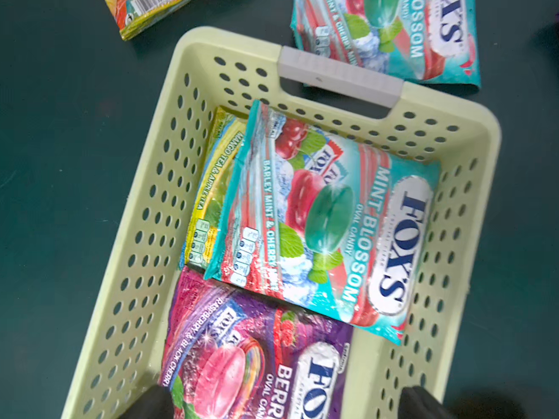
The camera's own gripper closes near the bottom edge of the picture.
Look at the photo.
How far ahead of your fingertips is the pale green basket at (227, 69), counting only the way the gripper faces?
About 16.6 centimeters

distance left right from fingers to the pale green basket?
Left 3.9 centimeters

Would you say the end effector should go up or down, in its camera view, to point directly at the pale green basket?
Up

